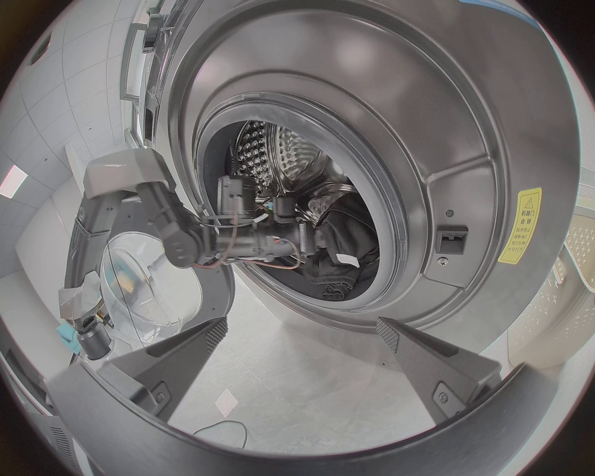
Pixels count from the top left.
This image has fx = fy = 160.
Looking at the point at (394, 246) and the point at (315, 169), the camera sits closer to the point at (394, 246).
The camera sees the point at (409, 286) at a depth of 5.3 in.
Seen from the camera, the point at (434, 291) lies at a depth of 4.6 in.
